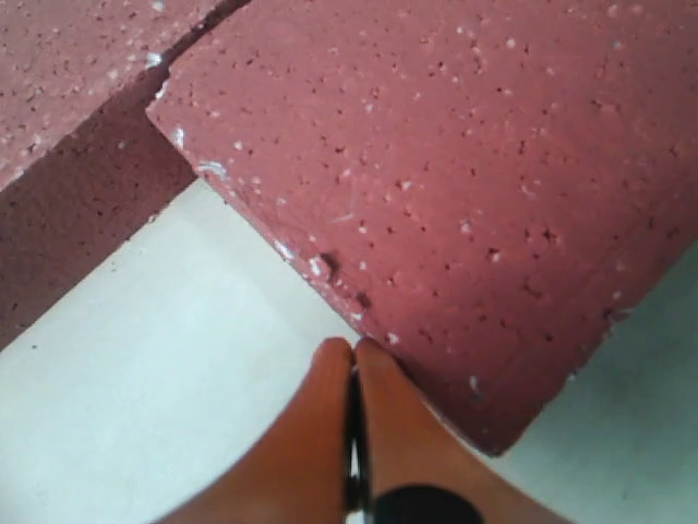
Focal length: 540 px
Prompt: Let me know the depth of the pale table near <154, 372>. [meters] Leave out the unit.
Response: 0.161

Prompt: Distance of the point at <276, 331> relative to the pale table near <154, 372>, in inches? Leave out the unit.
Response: 1.5

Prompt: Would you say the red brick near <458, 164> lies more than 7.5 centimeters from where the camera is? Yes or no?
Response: Yes.

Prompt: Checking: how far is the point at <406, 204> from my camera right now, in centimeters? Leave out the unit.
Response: 11.8

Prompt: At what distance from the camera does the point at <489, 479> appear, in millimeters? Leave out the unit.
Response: 67

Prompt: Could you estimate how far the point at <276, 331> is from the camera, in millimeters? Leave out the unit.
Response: 162

